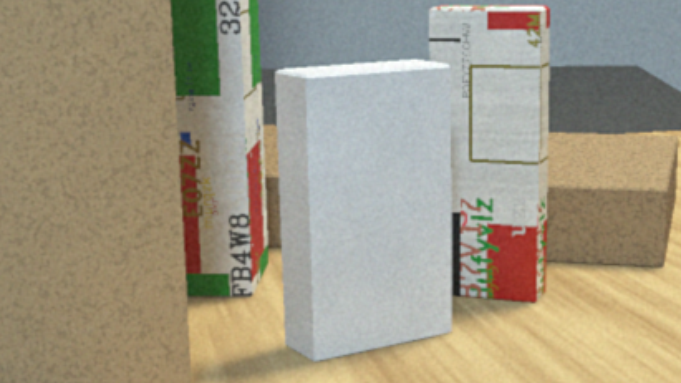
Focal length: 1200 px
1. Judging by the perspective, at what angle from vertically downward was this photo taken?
79°
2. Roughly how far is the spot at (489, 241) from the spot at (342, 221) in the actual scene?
68 millimeters
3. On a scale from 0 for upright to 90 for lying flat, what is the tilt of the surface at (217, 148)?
0°
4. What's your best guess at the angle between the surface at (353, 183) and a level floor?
90°
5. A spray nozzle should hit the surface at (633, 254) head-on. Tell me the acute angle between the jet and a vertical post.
90°
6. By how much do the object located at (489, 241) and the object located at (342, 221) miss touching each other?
25 millimeters
